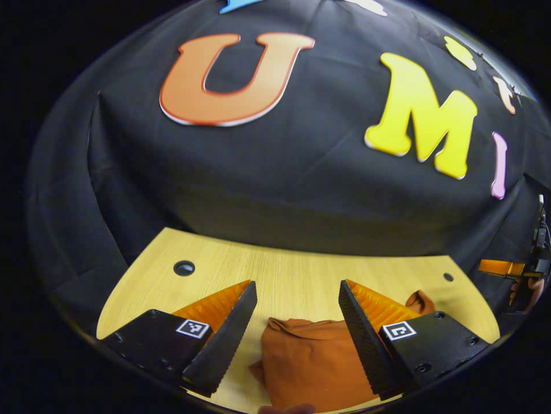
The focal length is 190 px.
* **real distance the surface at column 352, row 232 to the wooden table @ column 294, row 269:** 17.6 centimetres
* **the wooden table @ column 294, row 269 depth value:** 41.3 centimetres
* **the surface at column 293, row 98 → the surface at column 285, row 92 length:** 2.0 centimetres
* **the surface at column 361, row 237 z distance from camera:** 42.5 centimetres
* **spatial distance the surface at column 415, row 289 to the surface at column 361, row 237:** 24.3 centimetres
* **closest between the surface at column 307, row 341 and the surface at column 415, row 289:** the surface at column 307, row 341
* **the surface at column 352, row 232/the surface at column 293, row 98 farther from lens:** the surface at column 352, row 232
